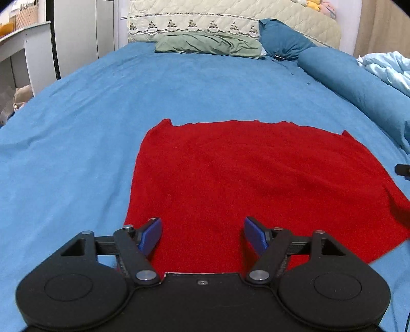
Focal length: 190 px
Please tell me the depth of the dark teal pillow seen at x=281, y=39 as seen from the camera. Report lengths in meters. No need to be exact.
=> Around 1.03 m.
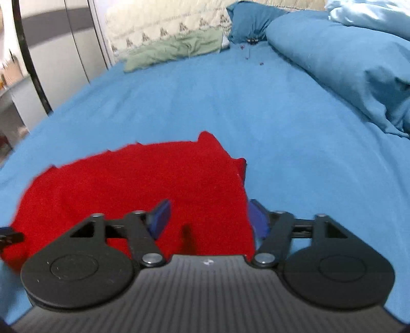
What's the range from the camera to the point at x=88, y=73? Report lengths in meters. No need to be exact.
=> Around 1.15 m.
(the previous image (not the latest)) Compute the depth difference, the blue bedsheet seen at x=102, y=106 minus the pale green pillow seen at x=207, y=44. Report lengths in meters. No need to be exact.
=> Around -0.54 m.
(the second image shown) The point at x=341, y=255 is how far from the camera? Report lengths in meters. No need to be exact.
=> Around 0.05 m.
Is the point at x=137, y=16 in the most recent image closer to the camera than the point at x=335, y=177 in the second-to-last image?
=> No.
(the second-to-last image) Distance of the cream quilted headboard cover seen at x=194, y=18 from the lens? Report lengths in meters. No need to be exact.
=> Around 1.06 m.
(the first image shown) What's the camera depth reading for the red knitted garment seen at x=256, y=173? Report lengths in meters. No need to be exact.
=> Around 0.20 m.
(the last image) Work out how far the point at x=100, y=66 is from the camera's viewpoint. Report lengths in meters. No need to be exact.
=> Around 1.30 m.
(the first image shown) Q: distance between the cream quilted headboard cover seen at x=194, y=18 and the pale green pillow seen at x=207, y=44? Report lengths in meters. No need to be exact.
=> Around 0.47 m.
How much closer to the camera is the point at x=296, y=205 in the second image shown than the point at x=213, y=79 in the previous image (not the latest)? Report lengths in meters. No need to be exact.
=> 0.33 m.
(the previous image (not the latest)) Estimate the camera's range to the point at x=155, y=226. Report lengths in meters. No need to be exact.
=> Around 0.12 m.
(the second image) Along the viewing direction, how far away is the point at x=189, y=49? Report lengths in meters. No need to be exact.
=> Around 0.92 m.
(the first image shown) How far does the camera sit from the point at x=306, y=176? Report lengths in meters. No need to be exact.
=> Around 0.19 m.
